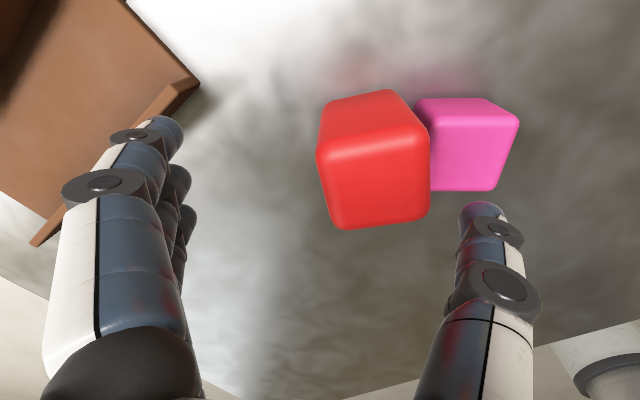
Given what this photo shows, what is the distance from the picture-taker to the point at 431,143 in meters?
0.16

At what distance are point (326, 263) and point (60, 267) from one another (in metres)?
0.25

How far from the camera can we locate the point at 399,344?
0.37m

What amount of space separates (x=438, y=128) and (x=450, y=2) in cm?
7.8

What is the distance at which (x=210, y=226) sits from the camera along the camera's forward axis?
27.0cm

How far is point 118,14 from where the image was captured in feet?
0.55

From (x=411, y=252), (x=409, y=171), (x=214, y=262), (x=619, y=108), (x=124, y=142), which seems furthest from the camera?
(x=214, y=262)

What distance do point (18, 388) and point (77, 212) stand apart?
14.021 feet

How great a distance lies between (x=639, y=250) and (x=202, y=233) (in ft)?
1.38

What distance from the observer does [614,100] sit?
0.617 feet

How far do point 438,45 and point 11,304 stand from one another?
287.3 cm

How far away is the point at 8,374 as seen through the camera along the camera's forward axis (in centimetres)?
248.9

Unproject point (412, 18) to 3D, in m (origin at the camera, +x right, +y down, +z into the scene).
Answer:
(0.057, -0.112, 0.168)

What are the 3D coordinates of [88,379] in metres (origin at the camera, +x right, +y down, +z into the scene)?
(-0.029, 0.023, 0.035)

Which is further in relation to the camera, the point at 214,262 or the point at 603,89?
the point at 214,262

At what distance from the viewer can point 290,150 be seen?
0.22 metres

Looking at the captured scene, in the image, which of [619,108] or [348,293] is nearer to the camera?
[619,108]

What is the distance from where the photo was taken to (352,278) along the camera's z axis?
0.30 metres

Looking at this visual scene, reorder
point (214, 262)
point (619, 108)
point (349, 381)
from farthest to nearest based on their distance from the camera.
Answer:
1. point (349, 381)
2. point (214, 262)
3. point (619, 108)

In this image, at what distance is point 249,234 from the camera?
0.27m

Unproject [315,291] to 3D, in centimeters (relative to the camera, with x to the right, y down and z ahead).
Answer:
(-0.5, 10.5, 31.6)

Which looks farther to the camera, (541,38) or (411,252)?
(411,252)

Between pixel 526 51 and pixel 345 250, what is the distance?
208 mm
